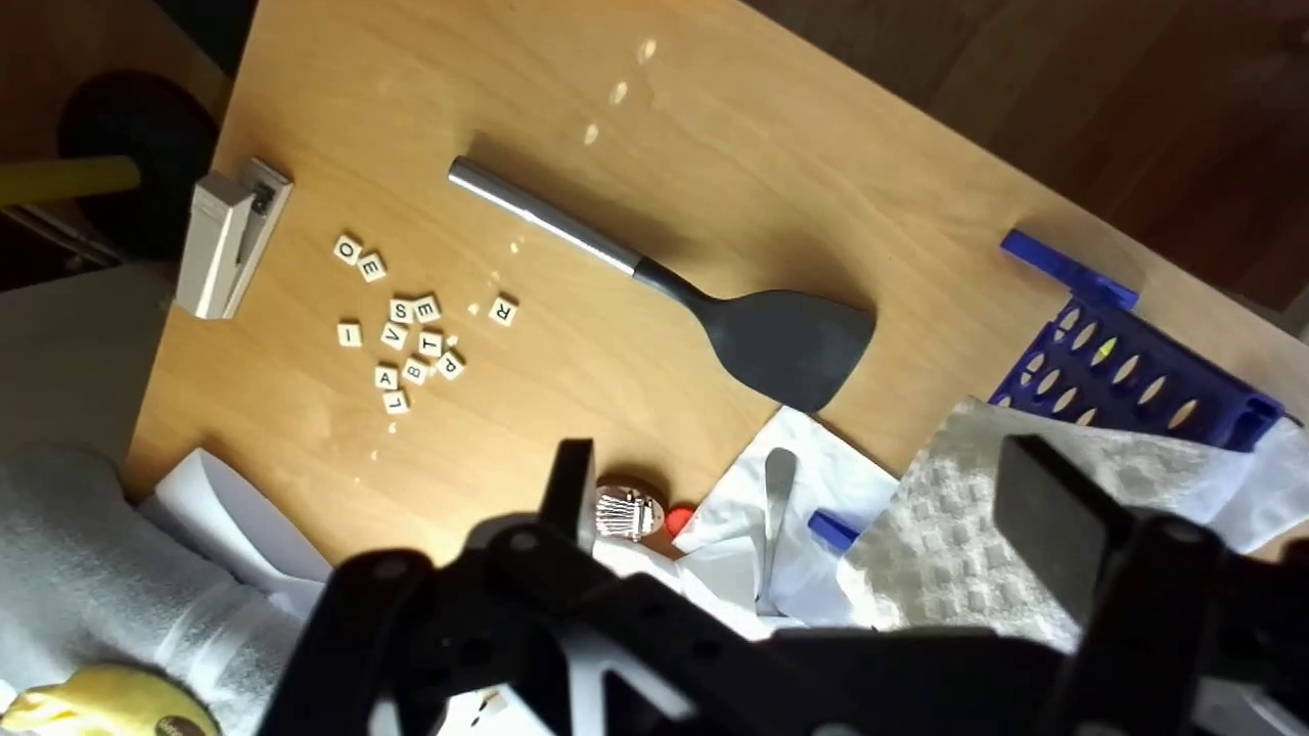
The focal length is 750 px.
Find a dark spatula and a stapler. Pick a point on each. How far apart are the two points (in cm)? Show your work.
Dark spatula: at (782, 342), depth ≈ 55.5 cm
Stapler: at (227, 243), depth ≈ 58.1 cm
Offset across the image ≈ 43.3 cm
Depth offset = 58.1 - 55.5 = 2.6 cm
Total distance = √(offset across the image² + depth offset²) = √(43.3² + 2.6²) = 43.4 cm
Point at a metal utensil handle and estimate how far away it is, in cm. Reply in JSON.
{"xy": [780, 480], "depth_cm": 61.7}
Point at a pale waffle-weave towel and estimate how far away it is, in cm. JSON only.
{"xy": [951, 533], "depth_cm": 38.3}
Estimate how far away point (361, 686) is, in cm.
8.5
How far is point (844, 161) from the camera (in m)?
0.522
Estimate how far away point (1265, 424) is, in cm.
30.5
